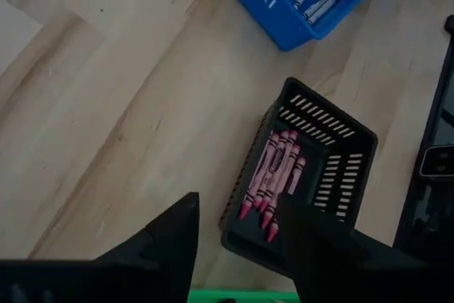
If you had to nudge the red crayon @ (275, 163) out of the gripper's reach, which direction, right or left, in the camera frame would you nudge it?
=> right
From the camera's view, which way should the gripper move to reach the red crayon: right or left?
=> right
